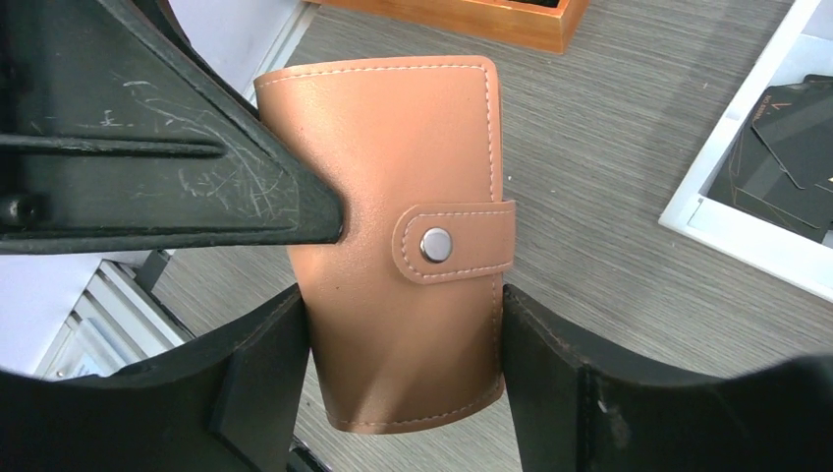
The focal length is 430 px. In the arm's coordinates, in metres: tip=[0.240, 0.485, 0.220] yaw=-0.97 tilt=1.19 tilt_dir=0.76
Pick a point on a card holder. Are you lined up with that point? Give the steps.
Card holder: pixel (389, 122)
Where the gripper would land if lowered straight down: (402, 292)
Gap right in the picture ≈ 0.018 m, ignoring height (the point only appears left of the landing spot because of the viewpoint)
Gap up in the picture ≈ 0.035 m
Picture right, in the arm's axes = (cos(yaw), sin(yaw)) = (cos(-0.97), sin(-0.97)) = (0.565, -0.825)
Picture up, in the arm's axes = (-sin(yaw), cos(yaw)) = (0.825, 0.565)
Move = gap right × picture right + gap up × picture up = 0.018 × (0.565, -0.825) + 0.035 × (0.825, 0.565) = (0.039, 0.005) m
New position = tip + move = (0.240, 0.485) + (0.039, 0.005) = (0.279, 0.490) m
Distance to move = √(0.039² + 0.005²) = 0.039 m
Lined up (within 0.02 m)? 0.039 ≥ 0.02, so no
